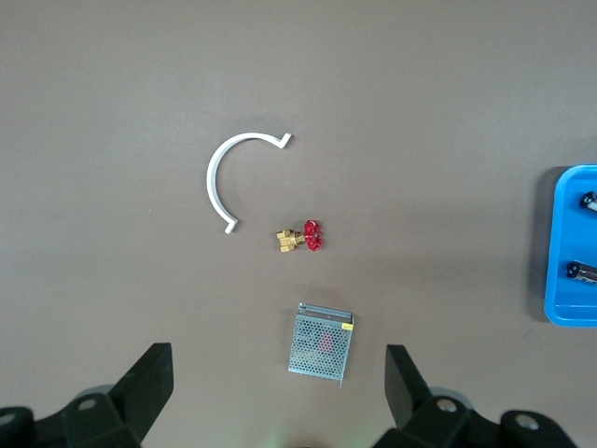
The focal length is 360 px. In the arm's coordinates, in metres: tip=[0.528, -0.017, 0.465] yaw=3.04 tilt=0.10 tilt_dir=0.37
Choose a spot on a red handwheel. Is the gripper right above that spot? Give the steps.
Red handwheel: pixel (313, 240)
Going straight down, the gripper lands at: (319, 229)
Gap right in the image ≈ -0.009 m
Gap up in the image ≈ -0.016 m
Image right, in the arm's axes = (cos(yaw), sin(yaw)) = (cos(3.04), sin(3.04)) = (-0.995, 0.101)
Image up, in the arm's axes = (-sin(yaw), cos(yaw)) = (-0.101, -0.995)
Move = gap right * image right + gap up * image up = -0.009 * (-0.995, 0.101) + (-0.016) * (-0.101, -0.995) = (0.011, 0.015) m
New position = tip + move = (0.528, -0.017) + (0.011, 0.015) = (0.539, -0.002) m
Distance to move = sqrt(0.011^2 + 0.015^2) = 0.019 m
Lined up (within 0.02 m)? 0.019 < 0.02, so yes
